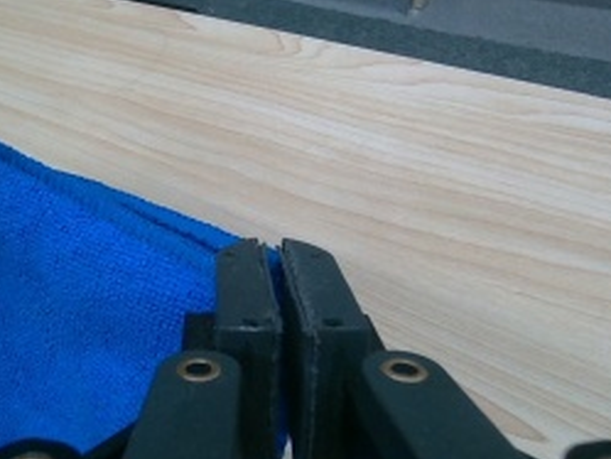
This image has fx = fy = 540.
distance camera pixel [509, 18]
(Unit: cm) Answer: Approx. 135.6 centimetres
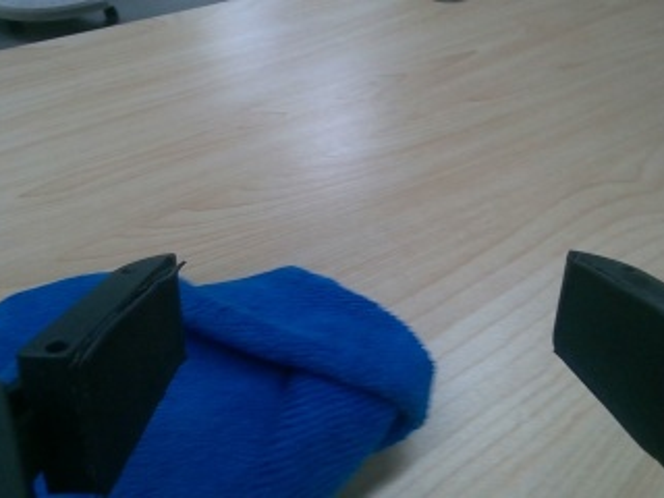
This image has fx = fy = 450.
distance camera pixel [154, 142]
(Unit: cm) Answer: Approx. 26.5 centimetres
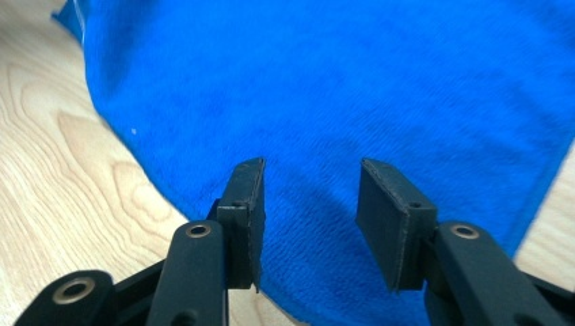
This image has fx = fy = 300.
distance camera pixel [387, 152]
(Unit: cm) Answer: Approx. 14.2 centimetres
